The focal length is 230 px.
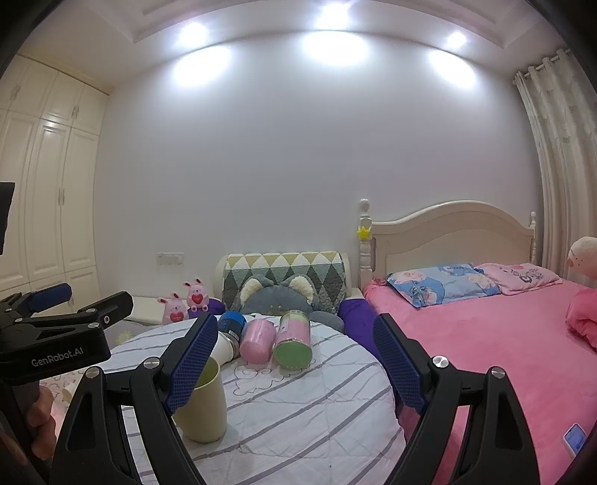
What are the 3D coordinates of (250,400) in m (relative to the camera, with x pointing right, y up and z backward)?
(-0.064, -0.212, -0.286)

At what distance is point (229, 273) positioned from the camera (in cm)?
125.0

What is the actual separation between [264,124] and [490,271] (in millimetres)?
1768

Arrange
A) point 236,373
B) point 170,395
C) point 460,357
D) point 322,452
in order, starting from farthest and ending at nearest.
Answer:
1. point 460,357
2. point 236,373
3. point 322,452
4. point 170,395

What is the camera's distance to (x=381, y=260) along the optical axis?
4.363ft

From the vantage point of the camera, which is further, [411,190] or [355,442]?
[411,190]

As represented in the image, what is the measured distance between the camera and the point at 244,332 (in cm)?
42.4

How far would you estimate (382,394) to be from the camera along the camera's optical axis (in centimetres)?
28.0

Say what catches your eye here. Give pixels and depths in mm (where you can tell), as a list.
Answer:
- phone (575,438)
- pink bed (485,354)
- green cup (205,407): 188 mm

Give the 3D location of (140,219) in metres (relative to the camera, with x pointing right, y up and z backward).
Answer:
(-1.156, 0.271, -1.441)

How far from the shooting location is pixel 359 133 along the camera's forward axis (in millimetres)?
1234

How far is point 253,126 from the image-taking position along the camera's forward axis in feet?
4.182

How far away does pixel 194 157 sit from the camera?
1.335m

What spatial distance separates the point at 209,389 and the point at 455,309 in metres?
1.044

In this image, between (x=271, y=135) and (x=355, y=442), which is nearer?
(x=355, y=442)

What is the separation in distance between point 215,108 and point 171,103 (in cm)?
43.4

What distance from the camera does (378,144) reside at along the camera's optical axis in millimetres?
1237

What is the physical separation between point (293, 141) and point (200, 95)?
2.661ft
